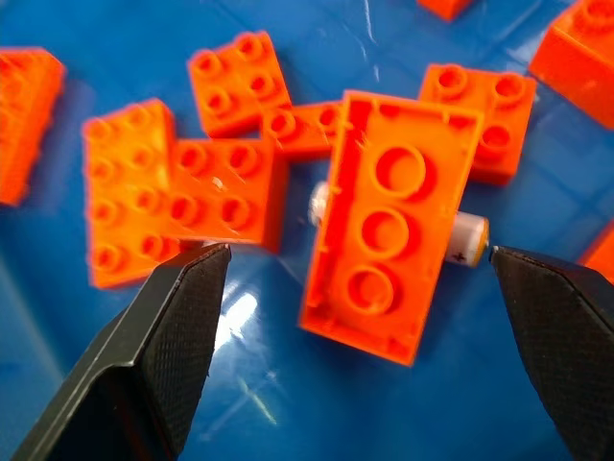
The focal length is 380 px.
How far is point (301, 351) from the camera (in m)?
0.11
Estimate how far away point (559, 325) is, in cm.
7.3
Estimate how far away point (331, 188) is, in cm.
9.9
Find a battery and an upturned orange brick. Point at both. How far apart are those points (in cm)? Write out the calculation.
Battery: pixel (471, 241), depth ≈ 10.3 cm
Upturned orange brick: pixel (389, 249), depth ≈ 9.7 cm
Difference in the image plane ≈ 2.4 cm
Depth difference = 10.3 - 9.7 = 0.6 cm
Total distance = √(difference in the image plane² + depth difference²) = √(2.4² + 0.6²) = 2.5 cm
